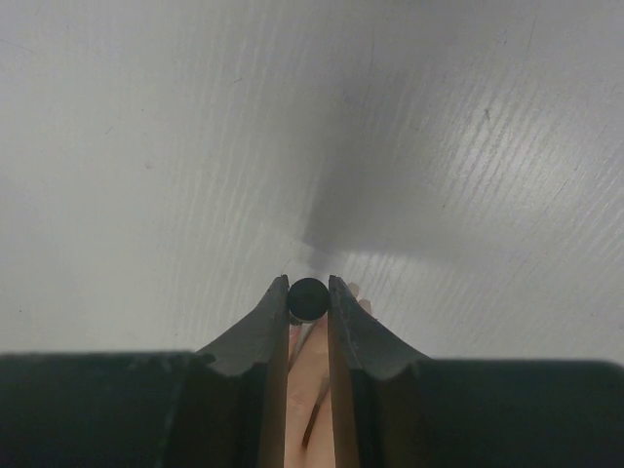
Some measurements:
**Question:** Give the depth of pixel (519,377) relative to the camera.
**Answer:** About 3 centimeters.

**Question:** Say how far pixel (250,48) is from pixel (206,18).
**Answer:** Somewhere around 2 centimeters.

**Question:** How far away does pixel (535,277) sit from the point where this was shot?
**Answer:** I'd say 15 centimeters.

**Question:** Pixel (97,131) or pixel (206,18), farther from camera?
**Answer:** It's pixel (97,131).

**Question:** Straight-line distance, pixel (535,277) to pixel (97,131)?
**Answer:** Close to 20 centimeters.

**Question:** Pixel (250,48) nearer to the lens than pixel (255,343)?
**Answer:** no

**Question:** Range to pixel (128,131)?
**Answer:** The depth is 17 centimeters.

